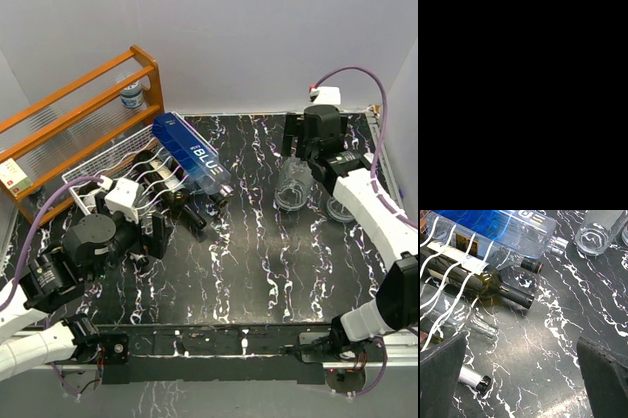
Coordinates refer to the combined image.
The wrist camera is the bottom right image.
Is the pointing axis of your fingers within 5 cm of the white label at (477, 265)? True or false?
False
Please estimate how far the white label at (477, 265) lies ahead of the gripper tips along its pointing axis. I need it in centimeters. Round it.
About 23 cm, forward only.
